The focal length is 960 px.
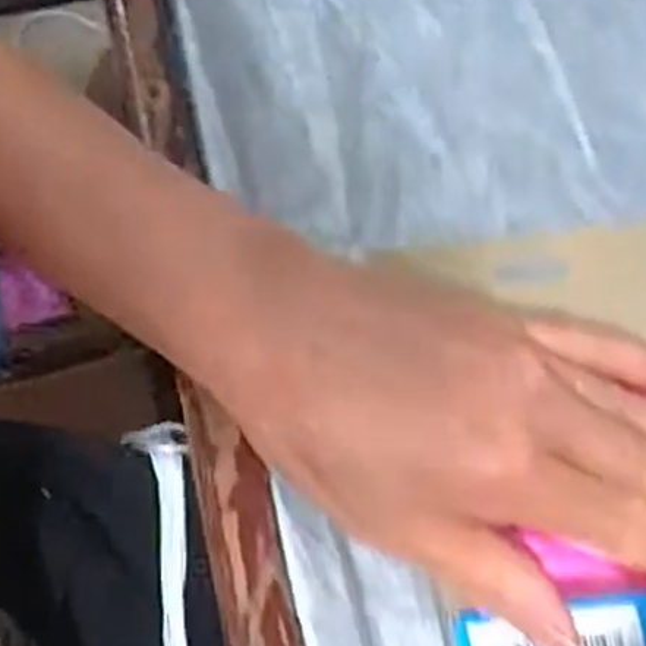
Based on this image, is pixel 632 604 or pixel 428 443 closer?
pixel 428 443

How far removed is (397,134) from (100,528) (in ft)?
0.763

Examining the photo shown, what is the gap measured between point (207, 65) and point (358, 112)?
62 millimetres

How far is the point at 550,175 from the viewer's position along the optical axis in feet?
1.246

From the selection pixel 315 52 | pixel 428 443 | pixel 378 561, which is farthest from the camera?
pixel 315 52

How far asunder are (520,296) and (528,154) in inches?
2.52

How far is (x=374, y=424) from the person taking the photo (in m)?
0.284

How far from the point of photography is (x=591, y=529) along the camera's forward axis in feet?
0.987

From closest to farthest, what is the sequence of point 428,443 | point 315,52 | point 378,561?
point 428,443
point 378,561
point 315,52

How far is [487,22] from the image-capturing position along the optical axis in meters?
0.398

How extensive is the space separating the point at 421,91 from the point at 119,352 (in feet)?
1.828

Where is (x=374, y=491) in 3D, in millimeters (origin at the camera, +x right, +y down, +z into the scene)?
(14, 48, 289)

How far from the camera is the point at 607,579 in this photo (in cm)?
31.4

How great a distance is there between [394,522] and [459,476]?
2.6 centimetres

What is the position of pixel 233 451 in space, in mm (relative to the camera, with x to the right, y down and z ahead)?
(-29, 40, 306)

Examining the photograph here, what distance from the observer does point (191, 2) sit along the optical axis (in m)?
0.375

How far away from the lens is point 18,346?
881 mm

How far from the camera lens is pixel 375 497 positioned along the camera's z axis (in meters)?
0.290

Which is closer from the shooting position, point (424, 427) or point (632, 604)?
point (424, 427)

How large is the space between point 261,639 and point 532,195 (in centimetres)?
19.2

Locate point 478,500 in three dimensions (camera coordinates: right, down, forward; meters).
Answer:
(0.043, 0.050, 0.288)

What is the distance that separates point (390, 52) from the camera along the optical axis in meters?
0.385

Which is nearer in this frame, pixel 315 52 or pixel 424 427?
pixel 424 427
